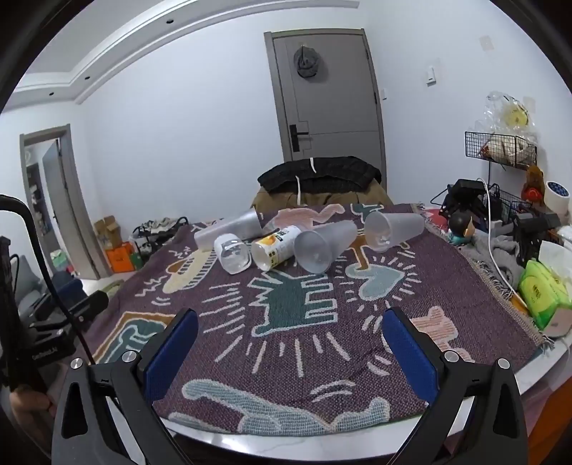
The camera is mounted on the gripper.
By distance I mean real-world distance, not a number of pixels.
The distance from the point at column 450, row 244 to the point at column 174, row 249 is 73.3 cm.
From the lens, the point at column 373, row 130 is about 160.9 cm away.
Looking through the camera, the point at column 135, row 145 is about 164.7 cm away.
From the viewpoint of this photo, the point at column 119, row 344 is 28.0 cm away.
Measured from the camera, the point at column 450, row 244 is 39.2 cm away.
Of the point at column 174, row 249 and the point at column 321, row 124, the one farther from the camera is the point at column 321, row 124.
